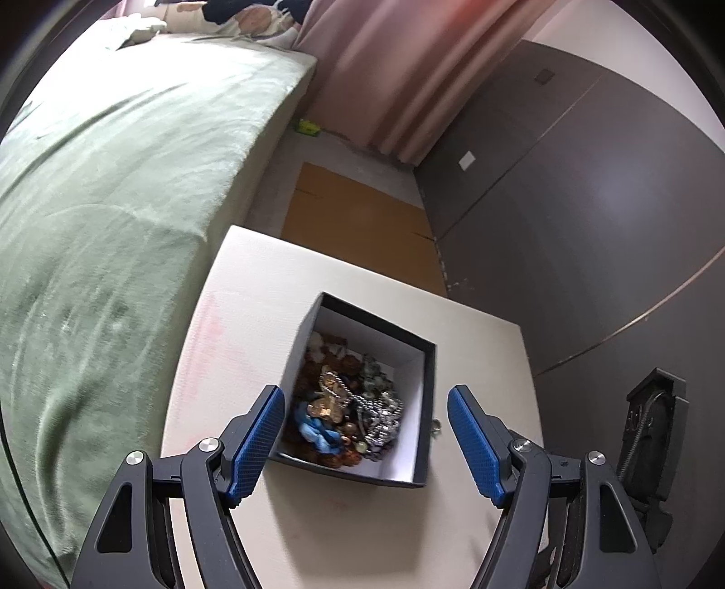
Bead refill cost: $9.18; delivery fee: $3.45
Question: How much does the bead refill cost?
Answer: The bead refill costs $9.18.

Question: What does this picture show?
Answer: An open box of beads and jewellery sits on a white table between the blue-tipped jaws of a gripper, with a bed alongside.

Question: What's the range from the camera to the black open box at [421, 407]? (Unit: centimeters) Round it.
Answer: 20 cm

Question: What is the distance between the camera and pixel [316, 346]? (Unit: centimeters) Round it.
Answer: 22 cm

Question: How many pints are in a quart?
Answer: Two pints.

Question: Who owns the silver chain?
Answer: The photo doesn't show who owns it, so I can't tell.

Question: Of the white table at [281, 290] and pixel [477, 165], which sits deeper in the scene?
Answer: pixel [477, 165]

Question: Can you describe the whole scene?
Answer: A gripper with two dark, blue-padded fingers is held over a white table in what looks like a bedroom. On the table is an open box filled with beads, a silver chain and something blue. A bed with a pale green cover is on the left, a pink curtain hangs at the back, and dark panels line the right side.

